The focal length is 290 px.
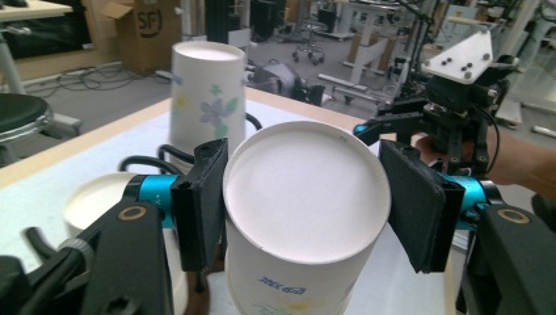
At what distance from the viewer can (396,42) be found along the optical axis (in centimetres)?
329.1

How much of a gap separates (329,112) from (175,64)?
50.9cm

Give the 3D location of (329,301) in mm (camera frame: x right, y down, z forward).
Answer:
(16, 45, 89)

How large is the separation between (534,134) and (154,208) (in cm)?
309.5

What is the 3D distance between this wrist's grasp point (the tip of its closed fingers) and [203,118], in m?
0.13

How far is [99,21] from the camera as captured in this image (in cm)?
233.3

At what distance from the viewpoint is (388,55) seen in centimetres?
331.5

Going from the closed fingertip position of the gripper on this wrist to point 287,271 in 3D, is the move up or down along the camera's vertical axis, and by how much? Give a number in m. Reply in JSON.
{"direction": "down", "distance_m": 0.023}

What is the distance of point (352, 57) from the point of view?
3335 mm

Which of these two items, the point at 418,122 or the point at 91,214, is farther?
the point at 418,122

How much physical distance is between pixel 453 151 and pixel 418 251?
22.9 cm

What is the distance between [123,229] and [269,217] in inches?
1.49

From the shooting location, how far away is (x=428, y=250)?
0.08m

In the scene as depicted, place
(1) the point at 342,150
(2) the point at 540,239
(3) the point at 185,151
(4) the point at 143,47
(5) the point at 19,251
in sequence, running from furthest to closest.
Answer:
(4) the point at 143,47
(5) the point at 19,251
(3) the point at 185,151
(1) the point at 342,150
(2) the point at 540,239

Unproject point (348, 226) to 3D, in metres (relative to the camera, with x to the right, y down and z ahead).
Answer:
(0.020, 0.020, 0.082)

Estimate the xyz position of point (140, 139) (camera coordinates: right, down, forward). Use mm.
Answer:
(-225, -29, 465)

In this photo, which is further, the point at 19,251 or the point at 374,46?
the point at 374,46

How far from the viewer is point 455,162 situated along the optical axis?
0.26m

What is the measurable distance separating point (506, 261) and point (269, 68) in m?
2.22

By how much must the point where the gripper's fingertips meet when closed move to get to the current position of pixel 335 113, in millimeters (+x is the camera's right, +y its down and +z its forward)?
(125, -111, 561)

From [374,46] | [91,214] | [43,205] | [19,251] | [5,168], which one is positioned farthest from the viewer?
[374,46]

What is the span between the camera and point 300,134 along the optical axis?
0.10m

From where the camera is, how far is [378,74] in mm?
3302

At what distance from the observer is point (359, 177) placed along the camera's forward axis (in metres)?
0.09

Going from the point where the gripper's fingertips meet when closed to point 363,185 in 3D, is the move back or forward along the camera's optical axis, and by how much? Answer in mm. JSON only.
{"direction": "back", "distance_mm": 23}

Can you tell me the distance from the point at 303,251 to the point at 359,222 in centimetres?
1.9

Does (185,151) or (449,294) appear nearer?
(185,151)
